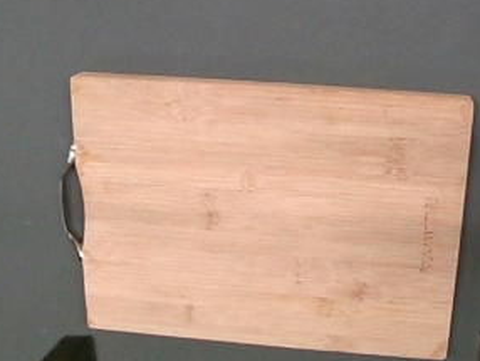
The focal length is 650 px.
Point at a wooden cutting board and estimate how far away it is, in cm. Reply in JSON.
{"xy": [260, 214], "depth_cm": 55.2}
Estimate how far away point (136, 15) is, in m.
0.528
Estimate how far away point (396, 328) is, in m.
0.570
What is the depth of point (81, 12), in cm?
53.1
